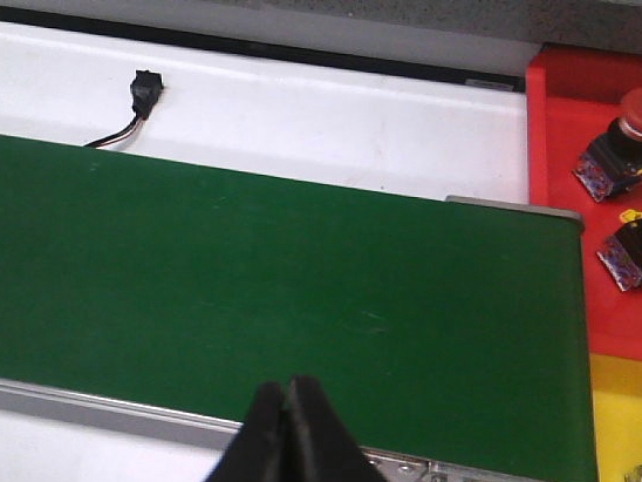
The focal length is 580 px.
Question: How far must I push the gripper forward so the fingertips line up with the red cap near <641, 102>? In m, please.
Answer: Close to 0.278 m.

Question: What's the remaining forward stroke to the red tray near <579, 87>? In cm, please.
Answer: That'd be 37.8 cm.

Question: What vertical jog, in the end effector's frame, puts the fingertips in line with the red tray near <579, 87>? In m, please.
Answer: Move the gripper 0.044 m up.

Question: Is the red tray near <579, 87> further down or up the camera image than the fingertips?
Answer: In the camera image, the red tray near <579, 87> appears further up.

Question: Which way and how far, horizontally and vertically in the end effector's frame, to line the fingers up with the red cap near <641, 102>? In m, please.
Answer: Shift 0.218 m right and 0.040 m up.

